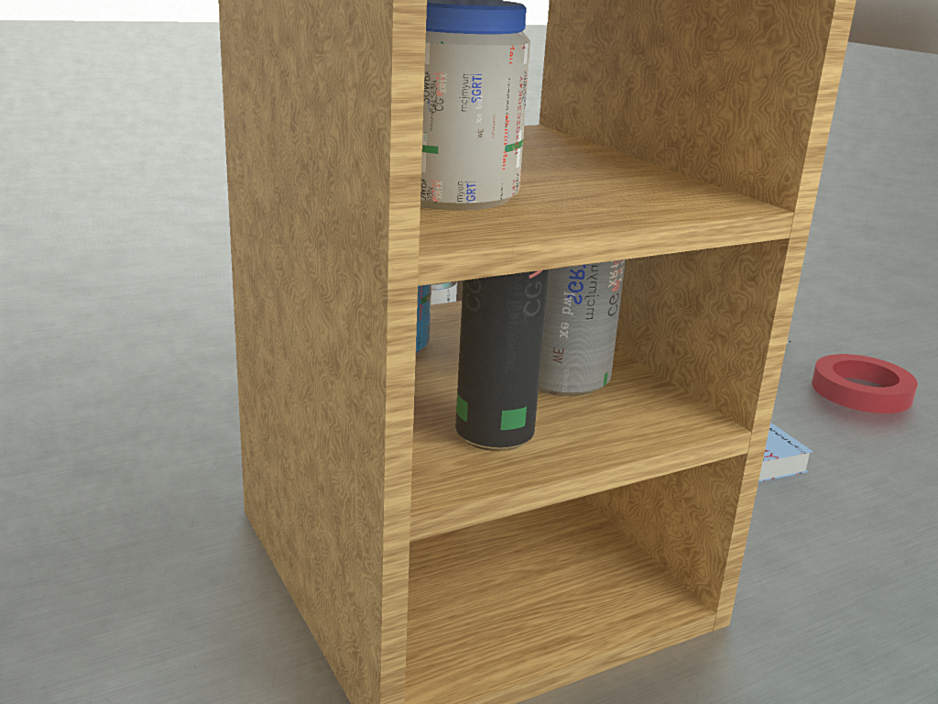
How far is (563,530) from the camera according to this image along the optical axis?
80.9 cm

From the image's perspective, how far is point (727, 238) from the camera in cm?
57.4

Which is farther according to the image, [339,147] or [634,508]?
[634,508]

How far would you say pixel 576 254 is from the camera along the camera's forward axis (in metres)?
0.523

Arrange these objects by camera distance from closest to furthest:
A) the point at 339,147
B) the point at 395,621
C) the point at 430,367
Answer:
the point at 339,147 → the point at 395,621 → the point at 430,367

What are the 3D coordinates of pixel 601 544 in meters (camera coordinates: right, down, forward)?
(0.111, 0.162, 0.792)

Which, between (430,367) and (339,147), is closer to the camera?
(339,147)

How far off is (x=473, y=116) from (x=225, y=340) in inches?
28.78

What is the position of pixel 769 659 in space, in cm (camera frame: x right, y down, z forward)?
(22.3, 22.7, 69.8)

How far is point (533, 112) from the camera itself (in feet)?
9.503

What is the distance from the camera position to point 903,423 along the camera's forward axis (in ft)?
3.507

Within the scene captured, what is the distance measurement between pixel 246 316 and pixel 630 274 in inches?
11.90

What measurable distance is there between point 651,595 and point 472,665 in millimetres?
164

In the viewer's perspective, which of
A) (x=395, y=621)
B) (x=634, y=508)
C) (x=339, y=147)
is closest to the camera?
(x=339, y=147)

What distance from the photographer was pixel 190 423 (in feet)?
3.224

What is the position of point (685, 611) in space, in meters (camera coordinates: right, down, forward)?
(0.165, 0.197, 0.718)

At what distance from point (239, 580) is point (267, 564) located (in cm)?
2.9

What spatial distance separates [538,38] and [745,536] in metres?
4.843

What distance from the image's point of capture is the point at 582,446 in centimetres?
62.3

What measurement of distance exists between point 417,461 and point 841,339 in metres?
0.889

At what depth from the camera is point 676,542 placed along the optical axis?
748mm

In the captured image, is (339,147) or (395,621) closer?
(339,147)

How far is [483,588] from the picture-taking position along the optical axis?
73.1 centimetres
